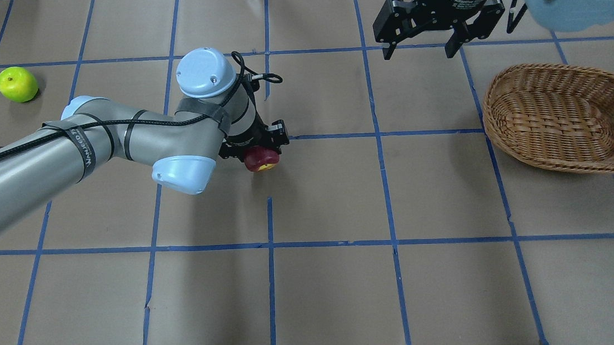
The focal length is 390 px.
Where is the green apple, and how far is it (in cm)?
(16, 84), 90.5 cm
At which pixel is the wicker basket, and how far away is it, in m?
(555, 115), 0.849 m
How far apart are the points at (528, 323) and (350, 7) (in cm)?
79.7
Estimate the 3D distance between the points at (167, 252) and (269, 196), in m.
0.238
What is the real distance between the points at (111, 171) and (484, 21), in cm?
75.5
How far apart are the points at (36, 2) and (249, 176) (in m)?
0.815
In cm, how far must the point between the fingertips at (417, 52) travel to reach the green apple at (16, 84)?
86.6
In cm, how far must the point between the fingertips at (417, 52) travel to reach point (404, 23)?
7.6
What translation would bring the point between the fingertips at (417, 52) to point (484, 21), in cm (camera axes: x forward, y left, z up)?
-7.0, -5.8, 2.3
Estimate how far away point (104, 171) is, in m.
0.871
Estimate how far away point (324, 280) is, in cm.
75.1
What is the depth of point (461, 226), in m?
0.779
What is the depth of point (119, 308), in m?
0.749
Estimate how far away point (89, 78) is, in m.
0.983
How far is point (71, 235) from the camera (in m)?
0.815
